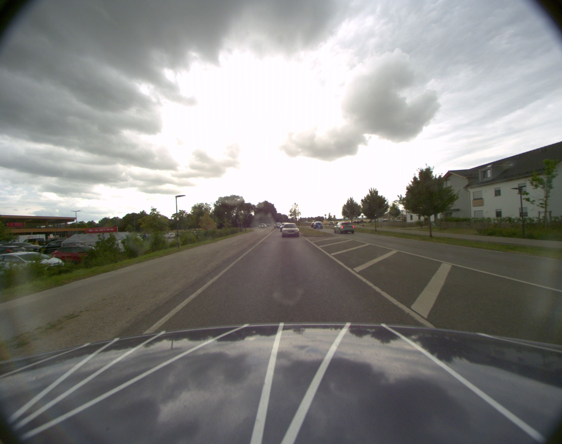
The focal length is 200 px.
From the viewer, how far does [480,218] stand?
2900 centimetres

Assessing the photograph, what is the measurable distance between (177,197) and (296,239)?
10.3 metres

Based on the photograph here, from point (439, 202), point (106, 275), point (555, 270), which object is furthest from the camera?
point (439, 202)

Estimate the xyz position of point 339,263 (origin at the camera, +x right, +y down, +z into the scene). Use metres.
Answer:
(2.22, 1.53, 7.68)

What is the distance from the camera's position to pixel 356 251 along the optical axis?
34.9ft

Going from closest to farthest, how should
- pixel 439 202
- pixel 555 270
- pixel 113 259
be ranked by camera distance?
1. pixel 555 270
2. pixel 113 259
3. pixel 439 202

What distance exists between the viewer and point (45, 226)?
61715 mm

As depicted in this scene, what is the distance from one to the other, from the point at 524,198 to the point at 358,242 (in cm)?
2516

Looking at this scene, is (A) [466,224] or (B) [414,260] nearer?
(B) [414,260]

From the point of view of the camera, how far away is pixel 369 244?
13.6 meters

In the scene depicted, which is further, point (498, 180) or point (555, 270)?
point (498, 180)

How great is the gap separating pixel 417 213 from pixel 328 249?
13120mm

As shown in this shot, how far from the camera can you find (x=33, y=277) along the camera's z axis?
821 cm

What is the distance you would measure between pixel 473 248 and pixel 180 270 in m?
14.7

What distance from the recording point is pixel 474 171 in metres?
32.1

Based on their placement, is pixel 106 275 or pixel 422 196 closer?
pixel 106 275

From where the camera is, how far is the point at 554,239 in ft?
47.4

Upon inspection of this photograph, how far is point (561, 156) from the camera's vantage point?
21389 millimetres

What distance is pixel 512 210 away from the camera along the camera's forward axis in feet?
81.1

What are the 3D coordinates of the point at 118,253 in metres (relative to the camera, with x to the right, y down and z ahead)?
(-11.12, 1.99, 13.44)

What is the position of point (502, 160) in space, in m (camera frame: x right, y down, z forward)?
(33.36, -9.68, 29.80)

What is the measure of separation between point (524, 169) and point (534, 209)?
5119 mm

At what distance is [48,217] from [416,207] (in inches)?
3717
